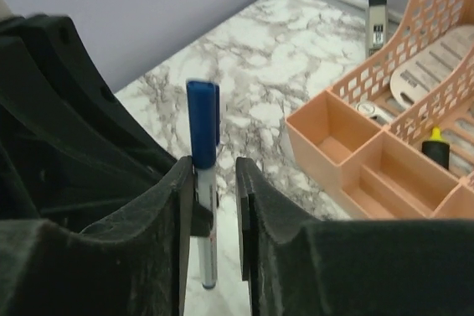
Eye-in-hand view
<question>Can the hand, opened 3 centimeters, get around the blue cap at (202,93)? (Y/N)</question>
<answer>Y</answer>
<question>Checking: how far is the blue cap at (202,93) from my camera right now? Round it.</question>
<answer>5 inches</answer>
